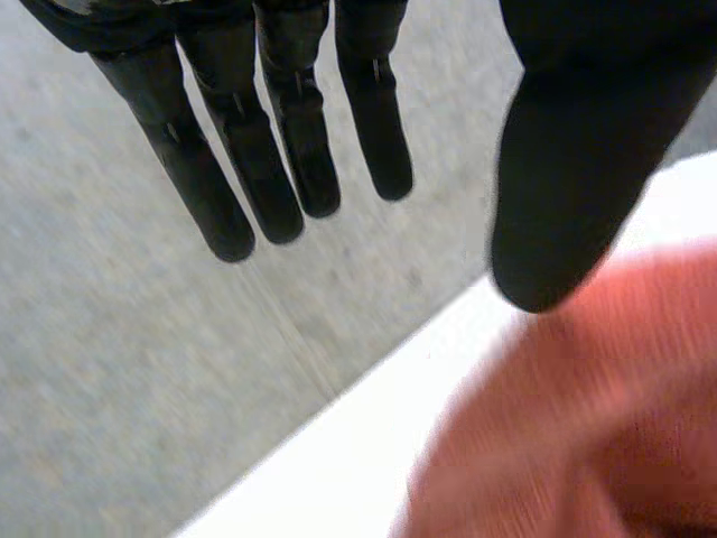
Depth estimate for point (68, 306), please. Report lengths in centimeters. 50.3 centimeters
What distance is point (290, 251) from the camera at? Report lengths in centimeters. 62.1 centimeters
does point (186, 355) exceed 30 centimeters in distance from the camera Yes
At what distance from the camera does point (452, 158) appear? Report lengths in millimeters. 754 millimeters
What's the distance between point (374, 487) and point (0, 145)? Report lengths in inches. 21.3 inches
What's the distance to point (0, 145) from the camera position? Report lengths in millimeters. 487 millimeters
